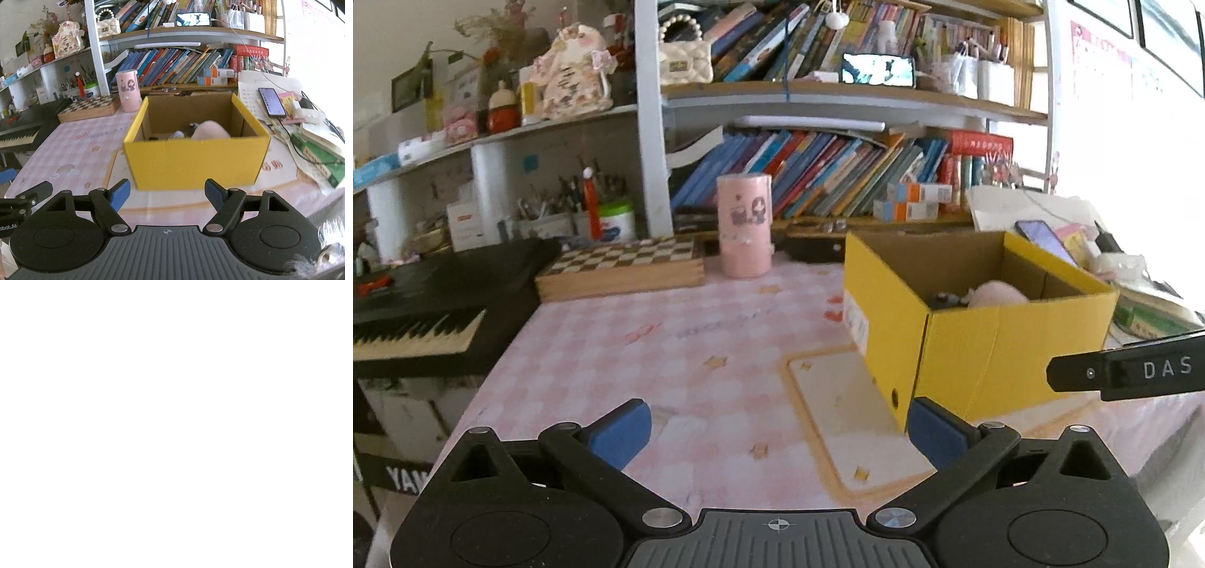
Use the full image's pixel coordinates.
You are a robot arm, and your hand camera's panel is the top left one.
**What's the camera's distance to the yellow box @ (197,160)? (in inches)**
10.0 inches, roughly.

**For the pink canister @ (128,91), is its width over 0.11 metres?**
no

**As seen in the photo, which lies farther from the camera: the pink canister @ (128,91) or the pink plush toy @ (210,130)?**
The pink canister is farther.

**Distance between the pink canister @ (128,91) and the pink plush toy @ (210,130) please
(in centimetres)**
Looks like 39.0 centimetres.

